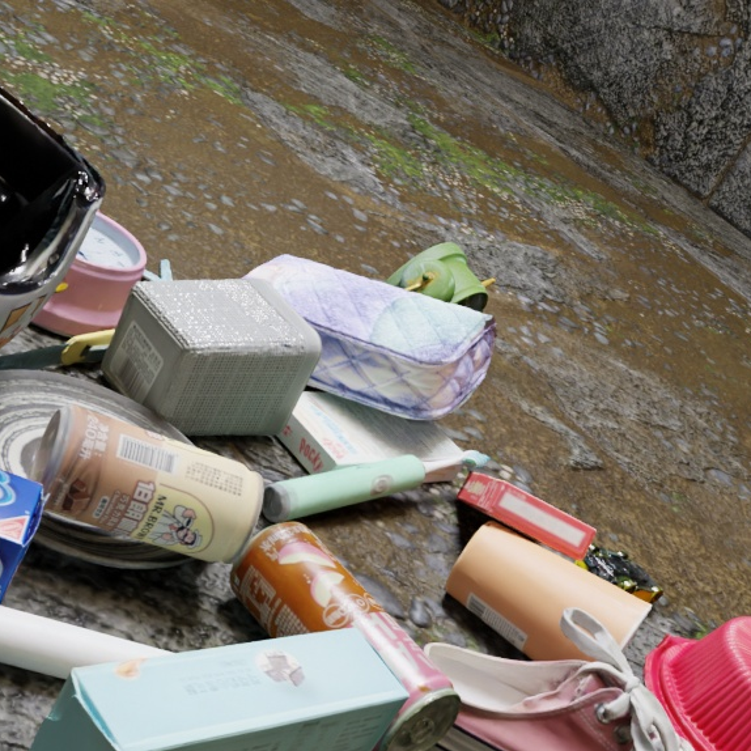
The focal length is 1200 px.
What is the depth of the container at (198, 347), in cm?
83.2
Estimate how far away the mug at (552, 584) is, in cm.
80.5
